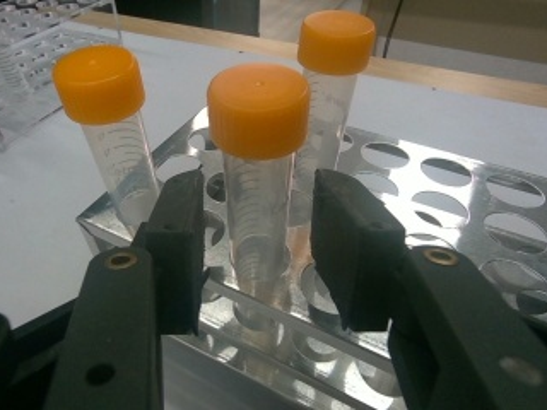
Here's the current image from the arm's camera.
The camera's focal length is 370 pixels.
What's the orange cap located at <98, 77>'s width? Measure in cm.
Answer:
Approximately 1.9 cm
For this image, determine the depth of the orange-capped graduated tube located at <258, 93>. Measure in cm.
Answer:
Approximately 7.1 cm
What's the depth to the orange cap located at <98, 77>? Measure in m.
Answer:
Approximately 0.085 m
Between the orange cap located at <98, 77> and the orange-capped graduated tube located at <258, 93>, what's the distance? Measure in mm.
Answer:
Approximately 39 mm
